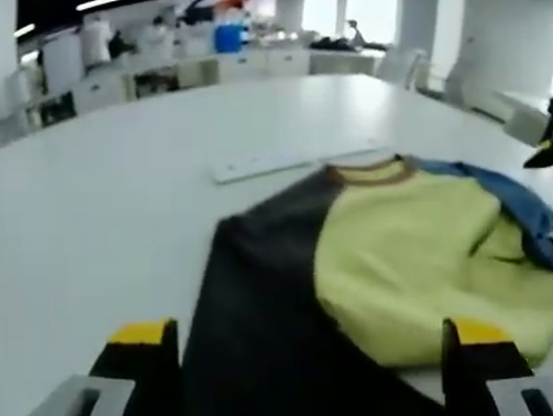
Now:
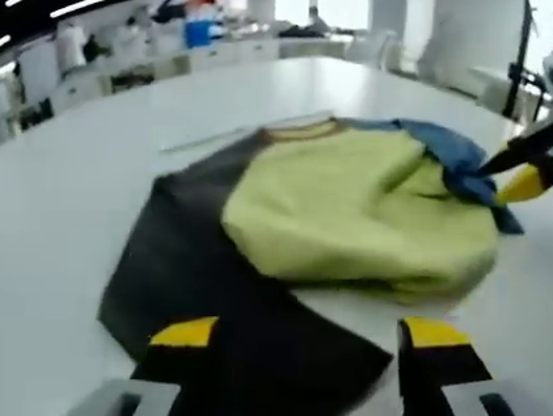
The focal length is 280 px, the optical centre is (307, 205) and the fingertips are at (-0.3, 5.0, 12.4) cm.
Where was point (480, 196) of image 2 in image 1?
[551, 261]
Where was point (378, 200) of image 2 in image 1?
[465, 266]
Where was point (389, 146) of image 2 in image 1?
[466, 199]
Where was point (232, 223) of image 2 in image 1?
[328, 297]
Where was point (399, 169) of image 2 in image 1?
[479, 230]
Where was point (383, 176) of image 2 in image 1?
[468, 238]
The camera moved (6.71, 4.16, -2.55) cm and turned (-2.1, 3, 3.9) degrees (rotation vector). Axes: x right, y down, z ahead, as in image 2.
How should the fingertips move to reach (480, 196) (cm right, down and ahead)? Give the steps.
In image 1: (551, 261)
Lens distortion: too large to triangulate
Depth by eye ≈ 22.7 cm
Right of the camera ≈ 16.3 cm
Down from the camera ≈ -0.9 cm
Offset = (right, down, depth) - fingertips = (16.3, -0.9, 22.7) - (-0.3, 5.0, 12.4) = (16.6, -5.9, 10.3) cm
Between the fingers? no
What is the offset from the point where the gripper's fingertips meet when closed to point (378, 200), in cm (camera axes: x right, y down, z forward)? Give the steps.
In image 1: (465, 266)
Lens distortion: too large to triangulate
Depth by eye ≈ 25.1 cm
Right of the camera = (x - centre x) * depth / focal length = (378 - 307) * 25.1 / 280 = 6.4 cm
Down from the camera = (y - centre y) * depth / focal length = (200 - 205) * 25.1 / 280 = -0.4 cm
Offset = (right, down, depth) - fingertips = (6.4, -0.4, 25.1) - (-0.3, 5.0, 12.4) = (6.7, -5.4, 12.7) cm
Between the fingers? no
